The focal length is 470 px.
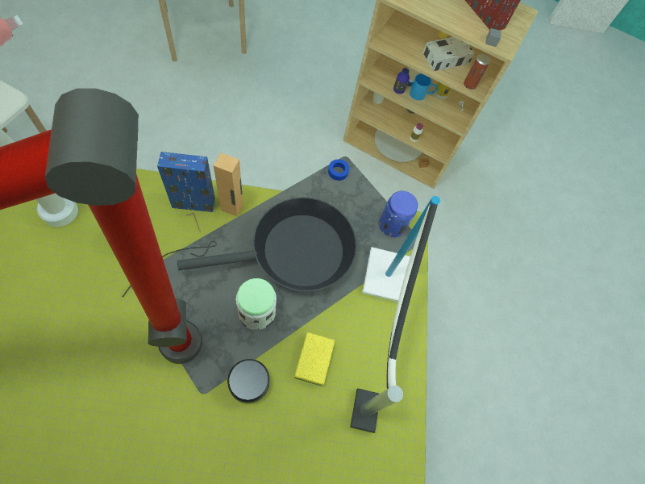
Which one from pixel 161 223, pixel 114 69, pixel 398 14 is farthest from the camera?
pixel 114 69

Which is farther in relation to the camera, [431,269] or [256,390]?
[431,269]

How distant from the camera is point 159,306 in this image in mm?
699

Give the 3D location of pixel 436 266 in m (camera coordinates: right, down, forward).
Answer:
(0.533, 0.115, 2.204)

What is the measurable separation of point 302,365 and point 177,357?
0.839 feet

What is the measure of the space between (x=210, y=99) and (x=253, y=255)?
1673 mm

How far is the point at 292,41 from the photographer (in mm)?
2723

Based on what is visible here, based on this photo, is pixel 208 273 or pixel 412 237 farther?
pixel 208 273

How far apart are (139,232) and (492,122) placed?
2499 mm

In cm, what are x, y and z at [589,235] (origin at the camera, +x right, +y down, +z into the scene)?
(134.4, -3.4, 237.3)

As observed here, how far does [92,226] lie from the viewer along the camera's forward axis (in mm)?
1099

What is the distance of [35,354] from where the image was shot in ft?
3.170

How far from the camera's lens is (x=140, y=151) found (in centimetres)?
229.7

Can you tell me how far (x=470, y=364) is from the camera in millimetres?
2022

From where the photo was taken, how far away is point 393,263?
1041 millimetres

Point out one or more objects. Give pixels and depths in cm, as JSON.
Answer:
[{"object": "box", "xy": [187, 181], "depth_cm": 102.7}, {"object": "can", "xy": [248, 381], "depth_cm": 95.3}, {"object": "jar", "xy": [256, 303], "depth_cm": 93.9}, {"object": "sponge", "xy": [314, 359], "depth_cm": 100.0}]

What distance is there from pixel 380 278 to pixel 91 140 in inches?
32.34

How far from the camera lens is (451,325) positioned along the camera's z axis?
82.20 inches
